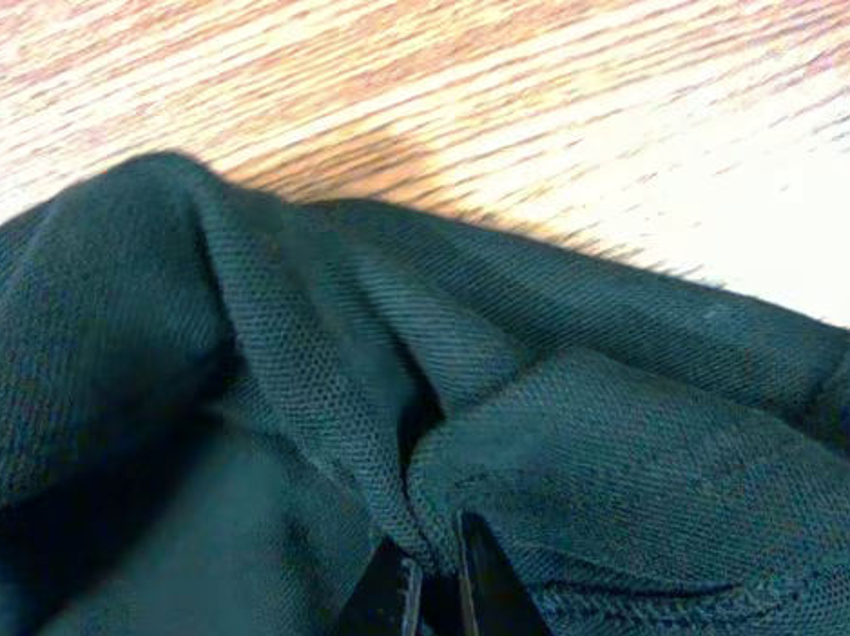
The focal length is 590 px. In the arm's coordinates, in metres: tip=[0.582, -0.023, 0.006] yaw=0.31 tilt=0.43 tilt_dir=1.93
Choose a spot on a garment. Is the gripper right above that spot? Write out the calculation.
Garment: pixel (214, 379)
Spot straight below the gripper: (449, 516)
Offset right in the picture: about -0.041 m
Offset up in the picture: about 0.026 m
Picture right, in the arm's axes = (cos(yaw), sin(yaw)) = (cos(0.31), sin(0.31)) = (0.952, 0.305)
Picture up, in the arm's axes = (-sin(yaw), cos(yaw)) = (-0.305, 0.952)
Move = offset right * picture right + offset up * picture up = -0.041 * (0.952, 0.305) + 0.026 * (-0.305, 0.952) = (-0.047, 0.012) m
New position = tip + move = (0.582, -0.023) + (-0.047, 0.012) = (0.535, -0.011) m
Length of the move = sqrt((-0.047)^2 + 0.012^2) = 0.049 m
Lined up (within 0.02 m)? 0.049 >= 0.02, so no
